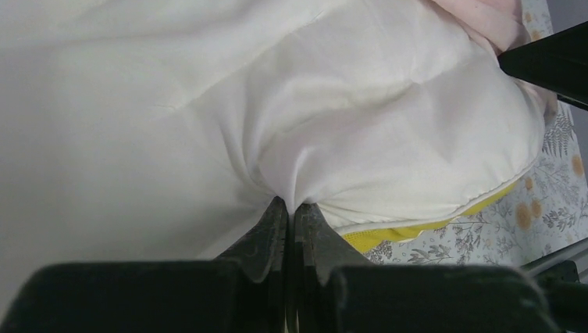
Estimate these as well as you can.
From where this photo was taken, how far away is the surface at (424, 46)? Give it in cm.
22.7cm
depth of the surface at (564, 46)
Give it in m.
0.234m
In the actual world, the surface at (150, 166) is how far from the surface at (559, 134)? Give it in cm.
65.9cm
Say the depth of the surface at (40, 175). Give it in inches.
7.5in
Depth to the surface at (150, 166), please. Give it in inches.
7.9in
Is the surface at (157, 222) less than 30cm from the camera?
yep
